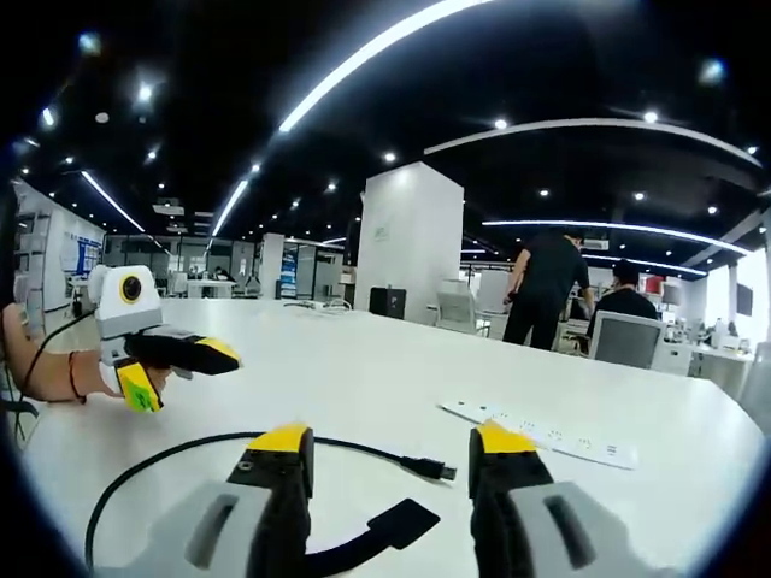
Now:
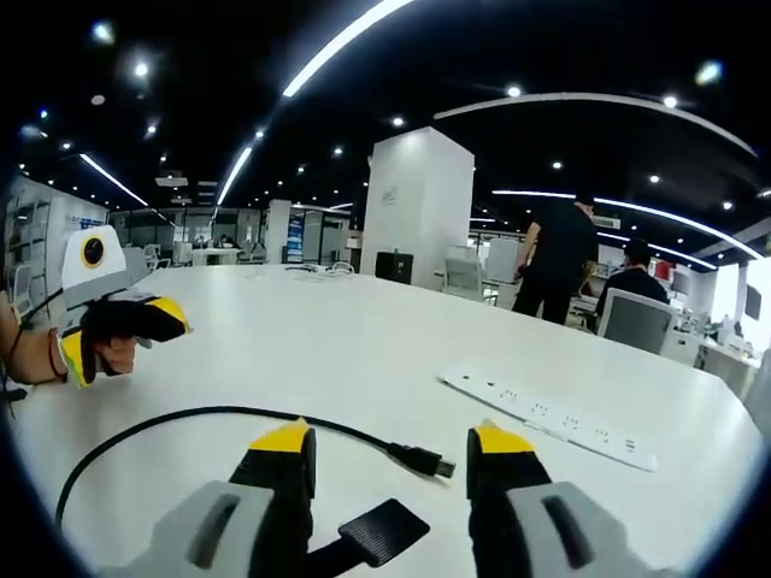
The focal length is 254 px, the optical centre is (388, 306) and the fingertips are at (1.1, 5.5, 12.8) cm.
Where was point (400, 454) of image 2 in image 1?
[409, 464]
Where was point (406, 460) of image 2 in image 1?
[414, 468]
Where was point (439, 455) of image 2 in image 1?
[442, 463]
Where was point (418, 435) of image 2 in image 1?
[420, 451]
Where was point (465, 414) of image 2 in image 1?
[461, 433]
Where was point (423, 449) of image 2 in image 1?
[429, 459]
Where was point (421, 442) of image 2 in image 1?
[425, 455]
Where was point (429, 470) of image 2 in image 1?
[434, 474]
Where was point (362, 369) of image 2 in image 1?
[368, 398]
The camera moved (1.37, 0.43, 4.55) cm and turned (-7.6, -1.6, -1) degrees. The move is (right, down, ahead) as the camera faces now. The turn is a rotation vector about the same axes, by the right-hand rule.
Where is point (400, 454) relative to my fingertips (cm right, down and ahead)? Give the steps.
Same point in image 1: (409, 464)
Lens distortion: too large to triangulate
Depth by eye ~ 16.7 cm
Right of the camera ~ 0.9 cm
Down from the camera ~ 11.1 cm
From the fingertips = (right, down, depth) - fingertips = (0.9, 11.1, 16.7) - (1.1, 5.5, 12.8) = (-0.2, 5.6, 3.9) cm
If I closed now, would that point be between the fingertips? no
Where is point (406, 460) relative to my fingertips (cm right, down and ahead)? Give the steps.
Same point in image 1: (414, 468)
Lens distortion: too large to triangulate
Depth by eye ~ 16.2 cm
Right of the camera ~ 1.3 cm
Down from the camera ~ 11.4 cm
From the fingertips = (right, down, depth) - fingertips = (1.3, 11.4, 16.2) - (1.1, 5.5, 12.8) = (0.2, 5.9, 3.4) cm
If I closed now, would that point be between the fingertips? no
